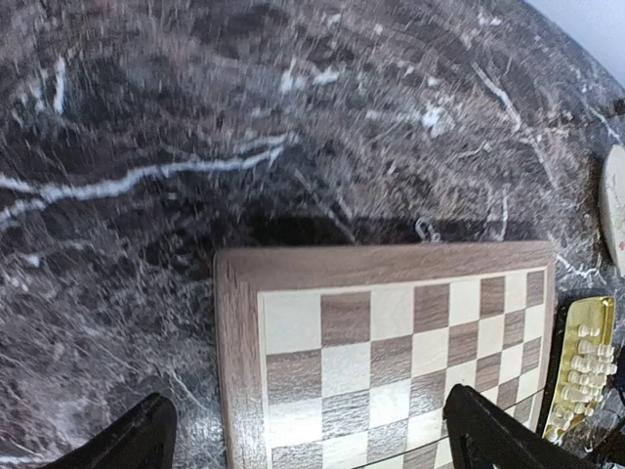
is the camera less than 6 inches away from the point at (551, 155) no
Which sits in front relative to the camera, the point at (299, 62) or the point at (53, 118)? point at (53, 118)
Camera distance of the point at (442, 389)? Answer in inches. 7.9
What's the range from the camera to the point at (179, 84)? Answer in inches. 7.1
